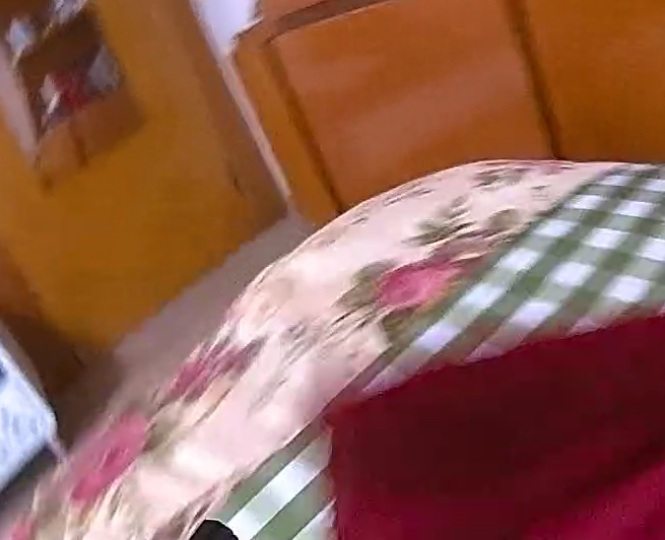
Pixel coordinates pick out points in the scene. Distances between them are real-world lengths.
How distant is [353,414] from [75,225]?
73.37 inches

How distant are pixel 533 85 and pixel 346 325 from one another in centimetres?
31.2

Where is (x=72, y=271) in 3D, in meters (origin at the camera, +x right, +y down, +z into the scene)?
(-0.843, -0.019, 1.912)

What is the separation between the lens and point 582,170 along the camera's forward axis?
34.3 cm

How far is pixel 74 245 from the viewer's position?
1.91 metres

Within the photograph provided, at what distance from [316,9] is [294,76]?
0.404 ft

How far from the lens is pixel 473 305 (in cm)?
28.2

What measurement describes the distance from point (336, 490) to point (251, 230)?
1961 mm

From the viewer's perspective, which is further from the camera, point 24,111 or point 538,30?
point 24,111

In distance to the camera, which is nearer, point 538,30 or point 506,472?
point 506,472

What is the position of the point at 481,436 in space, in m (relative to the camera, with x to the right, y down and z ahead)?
(0.050, 0.057, 0.206)

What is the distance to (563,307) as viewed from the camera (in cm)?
25.4

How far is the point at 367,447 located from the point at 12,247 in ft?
6.24

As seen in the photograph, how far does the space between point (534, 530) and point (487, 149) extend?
1.570ft

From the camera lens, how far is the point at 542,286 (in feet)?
0.89

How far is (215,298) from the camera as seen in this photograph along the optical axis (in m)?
1.89

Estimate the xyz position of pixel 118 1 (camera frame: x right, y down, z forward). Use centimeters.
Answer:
(-72.5, -86.1, 182.0)

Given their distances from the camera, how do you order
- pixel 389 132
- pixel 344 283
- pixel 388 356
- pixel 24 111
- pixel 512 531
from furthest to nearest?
pixel 24 111 > pixel 389 132 > pixel 344 283 > pixel 388 356 > pixel 512 531

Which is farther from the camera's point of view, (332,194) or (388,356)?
(332,194)

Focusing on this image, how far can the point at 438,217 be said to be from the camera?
35.8 centimetres

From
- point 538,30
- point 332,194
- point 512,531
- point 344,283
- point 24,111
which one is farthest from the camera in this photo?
point 24,111

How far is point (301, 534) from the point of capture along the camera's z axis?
0.700 feet

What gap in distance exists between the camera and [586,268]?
26.9cm
